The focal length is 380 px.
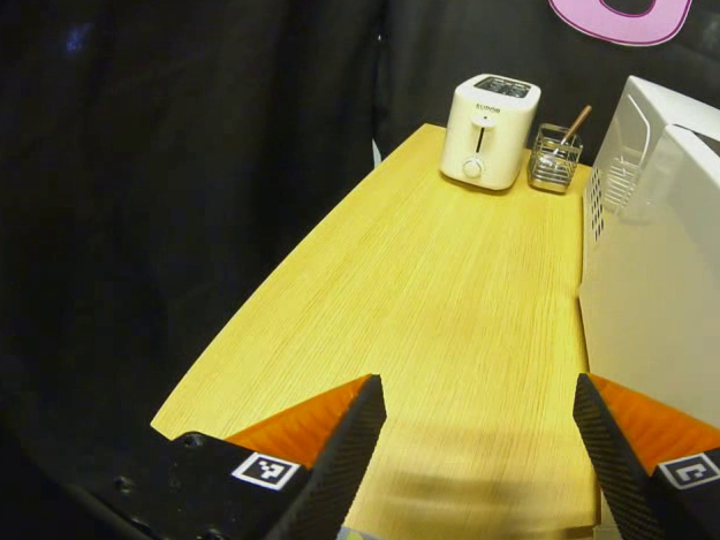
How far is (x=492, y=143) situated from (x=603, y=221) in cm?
20.8

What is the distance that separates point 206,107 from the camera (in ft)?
1.41

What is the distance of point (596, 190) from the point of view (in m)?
0.41

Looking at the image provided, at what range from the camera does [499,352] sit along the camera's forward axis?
0.32m

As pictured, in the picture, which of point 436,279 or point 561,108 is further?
point 561,108

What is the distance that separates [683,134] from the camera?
18.1 centimetres

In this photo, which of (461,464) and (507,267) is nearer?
(461,464)

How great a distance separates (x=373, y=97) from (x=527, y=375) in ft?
2.29

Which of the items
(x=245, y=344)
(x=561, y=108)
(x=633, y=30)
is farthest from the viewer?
(x=561, y=108)

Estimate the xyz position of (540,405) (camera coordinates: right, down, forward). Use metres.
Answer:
(0.143, 0.139, 0.271)

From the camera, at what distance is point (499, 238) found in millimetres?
441

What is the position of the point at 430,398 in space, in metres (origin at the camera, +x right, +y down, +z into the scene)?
(0.050, 0.122, 0.286)

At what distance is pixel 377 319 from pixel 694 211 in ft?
0.93

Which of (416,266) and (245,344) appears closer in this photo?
(245,344)

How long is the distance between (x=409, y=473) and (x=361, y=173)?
2.390ft

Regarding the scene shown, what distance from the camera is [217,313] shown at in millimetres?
628

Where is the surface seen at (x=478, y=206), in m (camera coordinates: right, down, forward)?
(0.166, -0.102, 0.492)

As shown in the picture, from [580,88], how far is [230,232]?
69.5cm

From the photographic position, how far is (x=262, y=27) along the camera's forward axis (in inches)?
16.22

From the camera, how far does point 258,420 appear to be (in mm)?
268

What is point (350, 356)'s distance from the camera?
31.7cm

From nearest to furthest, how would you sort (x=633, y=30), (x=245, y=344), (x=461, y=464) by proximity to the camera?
1. (x=461, y=464)
2. (x=245, y=344)
3. (x=633, y=30)

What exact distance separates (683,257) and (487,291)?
0.725 feet
